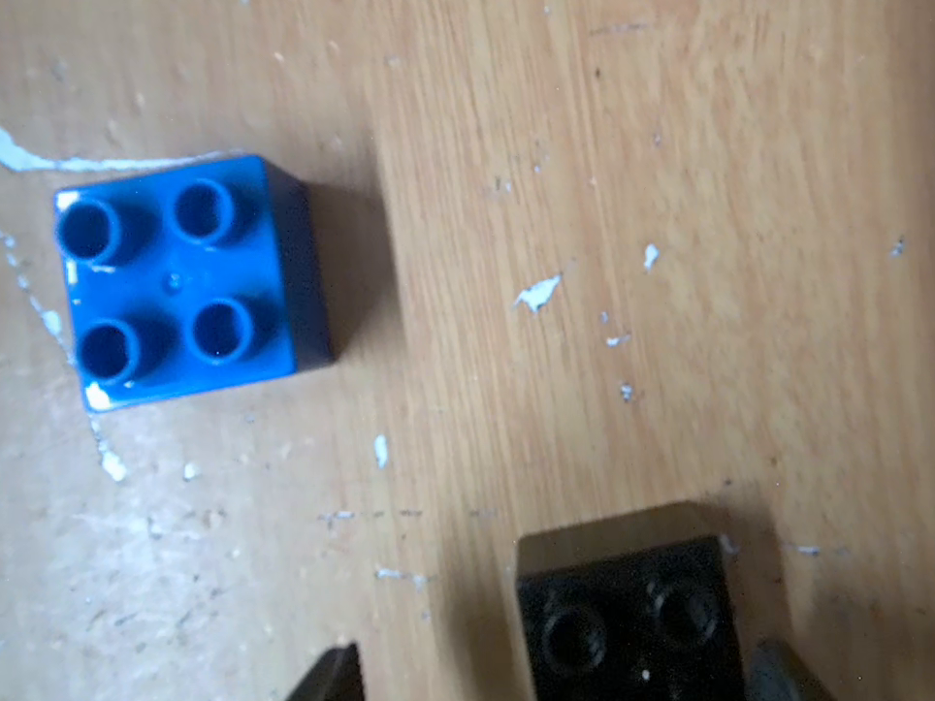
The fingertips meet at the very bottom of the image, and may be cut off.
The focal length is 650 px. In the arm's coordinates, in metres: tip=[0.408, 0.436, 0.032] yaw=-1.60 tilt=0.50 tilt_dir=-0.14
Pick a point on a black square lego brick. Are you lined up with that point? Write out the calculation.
Black square lego brick: pixel (635, 670)
Where the gripper would land: (542, 679)
Offset right in the picture: about 0.014 m
Offset up in the picture: about 0.000 m
Picture right, in the arm's axes = (cos(yaw), sin(yaw)) = (cos(-1.60), sin(-1.60)) = (-0.029, -1.000)
Picture up, in the arm's axes = (-sin(yaw), cos(yaw)) = (1.000, -0.029)
Move = offset right * picture right + offset up * picture up = 0.014 * (-0.029, -1.000) + 0.000 * (1.000, -0.029) = (0.000, -0.014) m
New position = tip + move = (0.408, 0.436) + (0.000, -0.014) = (0.408, 0.422) m
Length of the move = sqrt(0.000^2 + (-0.014)^2) = 0.014 m
Lined up (within 0.02 m)? 0.014 < 0.02, so yes
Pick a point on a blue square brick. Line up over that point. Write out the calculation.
Blue square brick: pixel (189, 282)
Where the gripper would land: (542, 679)
Offset right in the picture: about -0.052 m
Offset up in the picture: about 0.054 m
Picture right, in the arm's axes = (cos(yaw), sin(yaw)) = (cos(-1.60), sin(-1.60)) = (-0.029, -1.000)
Picture up, in the arm's axes = (-sin(yaw), cos(yaw)) = (1.000, -0.029)
Move = offset right * picture right + offset up * picture up = -0.052 * (-0.029, -1.000) + 0.054 * (1.000, -0.029) = (0.056, 0.050) m
New position = tip + move = (0.408, 0.436) + (0.056, 0.050) = (0.464, 0.486) m
Length of the move = sqrt(0.056^2 + 0.050^2) = 0.075 m
Lined up before the move (within 0.02 m)? 0.075 >= 0.02, so no
